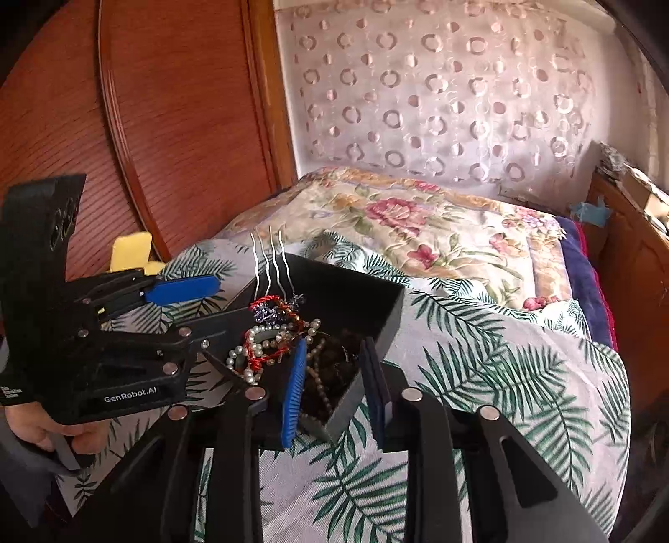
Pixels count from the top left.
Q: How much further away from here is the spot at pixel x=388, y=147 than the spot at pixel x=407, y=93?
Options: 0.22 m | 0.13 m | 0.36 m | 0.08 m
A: 0.36 m
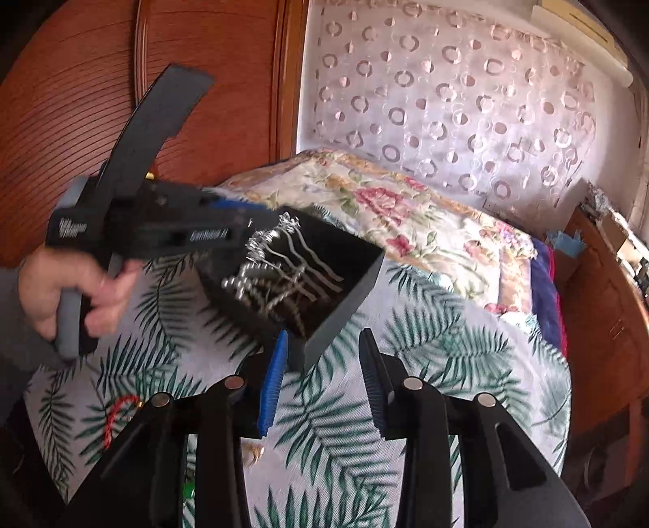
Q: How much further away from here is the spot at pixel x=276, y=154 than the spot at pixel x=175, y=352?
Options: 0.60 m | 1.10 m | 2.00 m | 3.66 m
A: 1.10 m
